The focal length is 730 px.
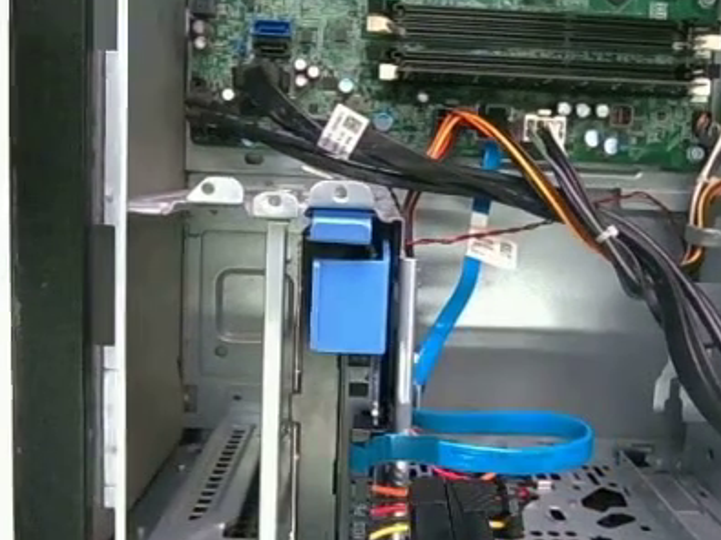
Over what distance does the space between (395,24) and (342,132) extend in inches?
3.16

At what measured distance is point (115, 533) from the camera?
0.206 meters

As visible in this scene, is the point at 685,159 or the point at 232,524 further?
the point at 685,159

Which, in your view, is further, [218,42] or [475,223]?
[218,42]

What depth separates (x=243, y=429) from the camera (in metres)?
0.352

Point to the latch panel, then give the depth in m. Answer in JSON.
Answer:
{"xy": [351, 289], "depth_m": 0.203}

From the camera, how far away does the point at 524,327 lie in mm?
366

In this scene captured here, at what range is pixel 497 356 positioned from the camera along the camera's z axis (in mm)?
368

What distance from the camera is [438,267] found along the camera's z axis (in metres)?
0.361

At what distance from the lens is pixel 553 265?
0.362 meters

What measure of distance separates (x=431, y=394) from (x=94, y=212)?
8.83 inches

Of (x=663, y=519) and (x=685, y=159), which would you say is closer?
(x=663, y=519)

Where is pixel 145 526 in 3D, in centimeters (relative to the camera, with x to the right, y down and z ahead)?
(-7.4, 8.9, 25.9)

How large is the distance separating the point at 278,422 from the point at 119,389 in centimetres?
4.5

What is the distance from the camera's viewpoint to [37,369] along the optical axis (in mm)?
191

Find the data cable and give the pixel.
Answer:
(488,436)

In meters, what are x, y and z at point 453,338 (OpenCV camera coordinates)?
(0.047, 0.034, 0.367)

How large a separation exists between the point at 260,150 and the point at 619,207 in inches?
6.92

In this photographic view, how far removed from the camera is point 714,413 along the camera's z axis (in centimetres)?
24.2
